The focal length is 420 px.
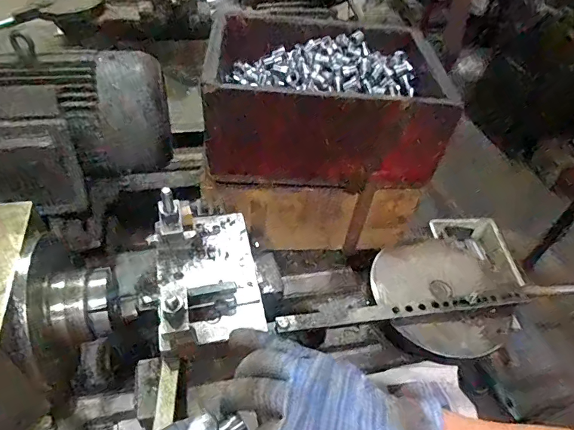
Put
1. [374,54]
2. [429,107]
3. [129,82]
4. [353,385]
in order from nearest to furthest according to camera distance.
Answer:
1. [353,385]
2. [429,107]
3. [129,82]
4. [374,54]

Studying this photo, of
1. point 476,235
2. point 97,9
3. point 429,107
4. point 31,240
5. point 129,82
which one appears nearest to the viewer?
point 31,240

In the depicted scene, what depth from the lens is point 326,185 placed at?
66.1 centimetres

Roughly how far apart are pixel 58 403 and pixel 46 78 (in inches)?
17.25

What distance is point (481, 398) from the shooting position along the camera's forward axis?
1.976 feet

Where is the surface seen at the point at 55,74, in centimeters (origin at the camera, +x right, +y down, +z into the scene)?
(-33.0, -20.1, 60.8)

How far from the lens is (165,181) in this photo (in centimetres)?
92.5

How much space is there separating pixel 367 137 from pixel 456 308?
0.857 ft

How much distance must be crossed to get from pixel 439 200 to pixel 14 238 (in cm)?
79.2

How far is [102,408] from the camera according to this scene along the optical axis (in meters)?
0.457

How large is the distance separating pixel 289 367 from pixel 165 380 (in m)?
0.210

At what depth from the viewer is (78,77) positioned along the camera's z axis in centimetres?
60.9

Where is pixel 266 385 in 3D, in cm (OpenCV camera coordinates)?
(-1.3, 10.9, 26.6)

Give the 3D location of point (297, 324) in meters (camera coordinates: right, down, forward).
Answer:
(0.013, 0.131, 0.502)

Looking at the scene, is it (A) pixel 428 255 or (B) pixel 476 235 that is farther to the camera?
(B) pixel 476 235

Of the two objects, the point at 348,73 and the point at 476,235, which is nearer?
the point at 348,73

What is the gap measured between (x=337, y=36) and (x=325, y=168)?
243mm

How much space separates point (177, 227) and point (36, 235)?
5.59 inches

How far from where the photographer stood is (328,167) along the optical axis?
63.8 centimetres

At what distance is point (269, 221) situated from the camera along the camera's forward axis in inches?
27.57

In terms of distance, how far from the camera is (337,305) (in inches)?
23.01

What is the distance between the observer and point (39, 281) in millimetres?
391

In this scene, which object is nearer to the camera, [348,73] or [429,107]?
[429,107]
